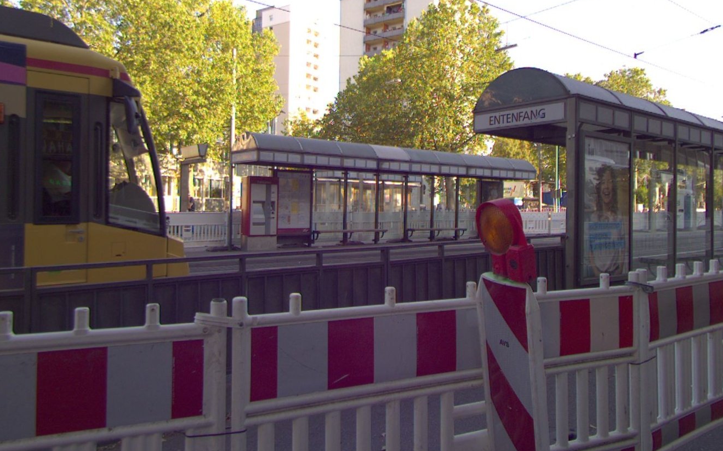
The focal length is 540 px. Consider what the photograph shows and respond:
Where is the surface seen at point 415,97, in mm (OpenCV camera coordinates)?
(4265, -9767, 42426)

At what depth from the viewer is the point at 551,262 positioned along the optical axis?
6.61 metres

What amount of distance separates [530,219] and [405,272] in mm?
20138

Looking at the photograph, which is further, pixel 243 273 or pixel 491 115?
pixel 243 273

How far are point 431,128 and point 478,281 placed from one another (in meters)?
41.0

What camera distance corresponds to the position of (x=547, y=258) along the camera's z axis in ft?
21.6

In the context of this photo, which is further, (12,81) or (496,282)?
(496,282)

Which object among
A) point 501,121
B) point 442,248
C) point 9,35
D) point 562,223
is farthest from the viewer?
point 442,248

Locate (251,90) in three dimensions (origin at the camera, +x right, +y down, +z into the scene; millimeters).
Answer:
(-7909, -9406, 38368)

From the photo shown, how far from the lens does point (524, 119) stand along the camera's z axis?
7.21 m

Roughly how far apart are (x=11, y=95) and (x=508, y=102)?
5.88m

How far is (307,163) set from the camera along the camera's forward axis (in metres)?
16.1

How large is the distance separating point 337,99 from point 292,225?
3807 centimetres

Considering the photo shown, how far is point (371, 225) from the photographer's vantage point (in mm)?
17373

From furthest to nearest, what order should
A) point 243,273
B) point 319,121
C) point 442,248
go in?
point 319,121, point 442,248, point 243,273

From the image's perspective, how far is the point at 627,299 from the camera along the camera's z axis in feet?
24.9

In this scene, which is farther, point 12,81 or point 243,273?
point 243,273

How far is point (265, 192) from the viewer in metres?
14.8

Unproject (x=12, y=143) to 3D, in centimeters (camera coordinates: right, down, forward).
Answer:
(-329, -75, 496)

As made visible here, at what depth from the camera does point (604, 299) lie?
725 cm

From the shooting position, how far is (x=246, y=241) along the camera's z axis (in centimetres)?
1459

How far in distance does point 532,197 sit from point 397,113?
3058 cm

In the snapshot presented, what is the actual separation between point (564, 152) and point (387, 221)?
39.9ft
